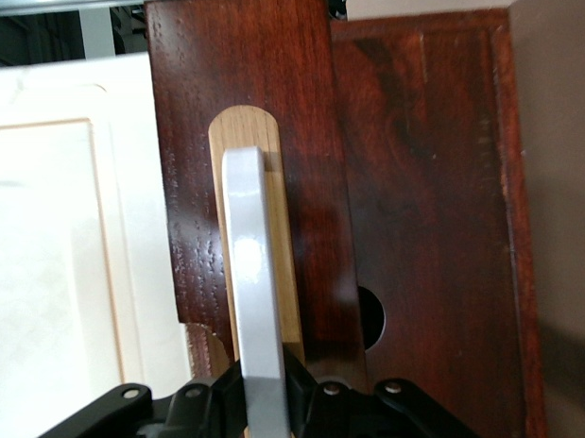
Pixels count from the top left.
farther from lens, the white bar handle @ <254, 295> or the spot at <160, 127> ... The spot at <160, 127>
sensor-to-spot at <433, 304> distance ... 21 centimetres
the white bar handle @ <254, 295> distance from the spot at <199, 69> ... 10 centimetres
depth excess of the spot at <33, 412> over the spot at <180, 197> ... 6 centimetres
farther of the spot at <199, 69> and the spot at <61, 127> ... The spot at <61, 127>
distance camera to the spot at <350, 46> ... 20 centimetres
3D distance between the spot at <61, 127> and the spot at <180, 197> ... 11 centimetres
